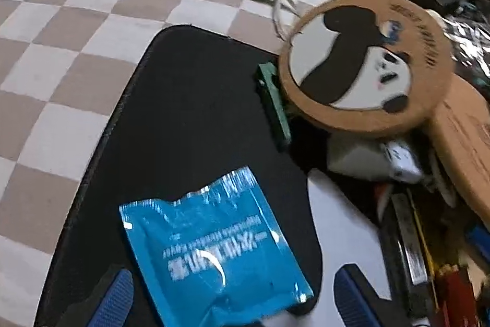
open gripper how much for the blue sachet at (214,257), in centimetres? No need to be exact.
6 cm
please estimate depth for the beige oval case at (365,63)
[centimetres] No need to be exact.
14 cm
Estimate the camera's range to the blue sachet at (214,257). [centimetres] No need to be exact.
13 cm
